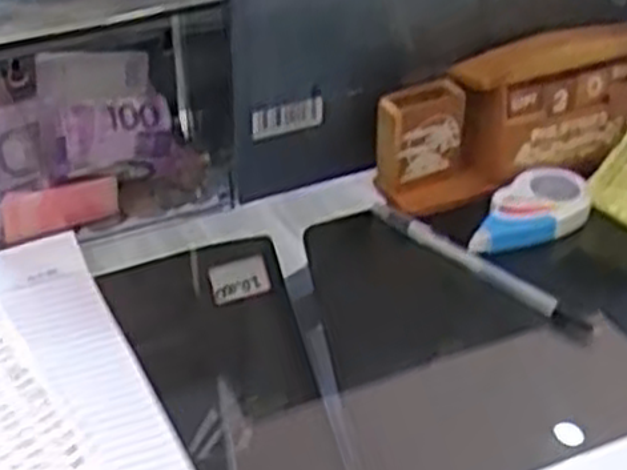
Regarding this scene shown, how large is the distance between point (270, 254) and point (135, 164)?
14.4 centimetres

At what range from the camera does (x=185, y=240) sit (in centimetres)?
60.8

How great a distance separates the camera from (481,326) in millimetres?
755

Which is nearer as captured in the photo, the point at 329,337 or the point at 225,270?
the point at 225,270

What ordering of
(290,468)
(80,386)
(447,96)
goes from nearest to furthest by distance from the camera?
(80,386), (447,96), (290,468)

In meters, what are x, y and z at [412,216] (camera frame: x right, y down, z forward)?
(0.058, -0.011, 0.584)

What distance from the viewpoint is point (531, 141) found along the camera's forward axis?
0.60m

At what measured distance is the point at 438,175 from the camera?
603 millimetres

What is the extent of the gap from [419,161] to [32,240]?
23.0 centimetres

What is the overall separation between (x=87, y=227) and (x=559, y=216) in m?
0.27

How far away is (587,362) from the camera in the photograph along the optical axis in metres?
0.74

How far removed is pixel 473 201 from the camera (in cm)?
60.2

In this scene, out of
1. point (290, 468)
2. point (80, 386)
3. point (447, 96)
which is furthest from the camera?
point (290, 468)

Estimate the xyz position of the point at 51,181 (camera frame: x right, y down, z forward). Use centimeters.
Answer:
(-14.6, -3.0, 53.6)

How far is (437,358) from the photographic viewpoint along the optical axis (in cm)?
76.5

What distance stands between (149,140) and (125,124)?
0.02 metres

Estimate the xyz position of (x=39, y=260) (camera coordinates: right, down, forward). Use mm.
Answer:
(-152, 14, 533)

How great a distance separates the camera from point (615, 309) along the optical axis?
76.3 cm

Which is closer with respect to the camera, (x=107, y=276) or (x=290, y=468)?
(x=107, y=276)

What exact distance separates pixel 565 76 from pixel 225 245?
0.24 metres

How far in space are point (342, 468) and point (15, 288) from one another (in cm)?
30.8

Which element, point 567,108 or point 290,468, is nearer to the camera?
point 567,108

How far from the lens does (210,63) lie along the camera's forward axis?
63.0cm
